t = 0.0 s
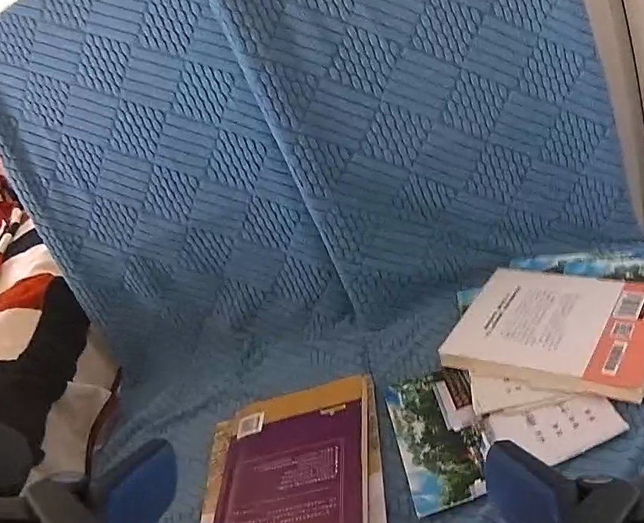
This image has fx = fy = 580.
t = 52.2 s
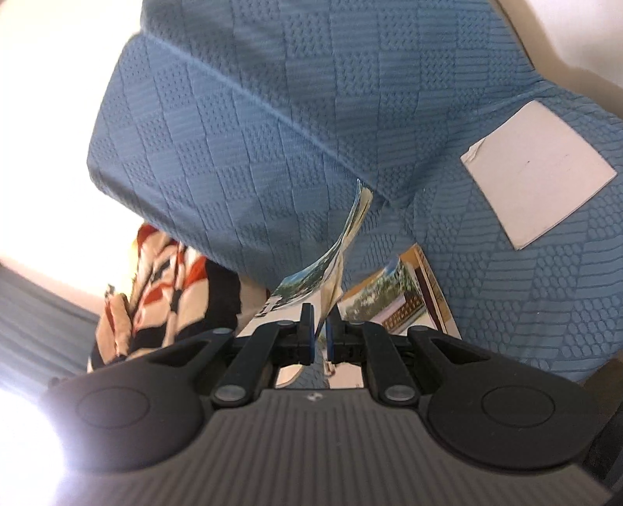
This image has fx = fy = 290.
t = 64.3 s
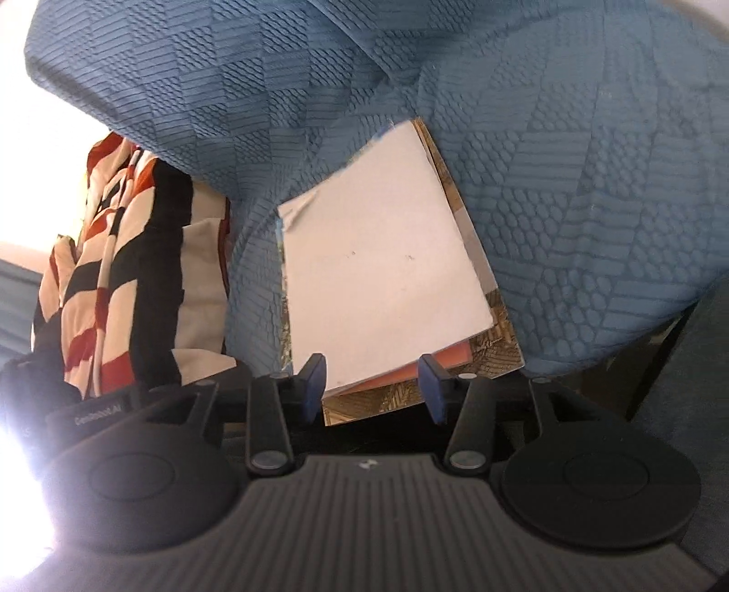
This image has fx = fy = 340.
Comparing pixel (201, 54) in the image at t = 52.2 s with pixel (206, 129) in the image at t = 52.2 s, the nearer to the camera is pixel (201, 54) in the image at t = 52.2 s.
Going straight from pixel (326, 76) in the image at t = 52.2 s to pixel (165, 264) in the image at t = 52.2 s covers 39in.
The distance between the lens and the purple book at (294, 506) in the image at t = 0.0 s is 19in.
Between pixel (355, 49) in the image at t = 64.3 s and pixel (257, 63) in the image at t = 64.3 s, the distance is 5in.
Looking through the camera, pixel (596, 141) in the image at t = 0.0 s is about 23in away.
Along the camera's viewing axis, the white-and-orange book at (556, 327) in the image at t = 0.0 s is 22in out.
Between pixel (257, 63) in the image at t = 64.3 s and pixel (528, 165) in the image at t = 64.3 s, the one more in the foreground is pixel (528, 165) in the image at t = 64.3 s.
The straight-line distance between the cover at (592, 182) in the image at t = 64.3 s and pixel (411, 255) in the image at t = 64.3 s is 6in.
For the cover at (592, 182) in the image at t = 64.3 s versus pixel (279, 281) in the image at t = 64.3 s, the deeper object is pixel (279, 281) in the image at t = 64.3 s.
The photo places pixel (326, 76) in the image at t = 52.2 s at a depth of 14in.
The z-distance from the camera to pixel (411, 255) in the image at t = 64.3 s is 10in.
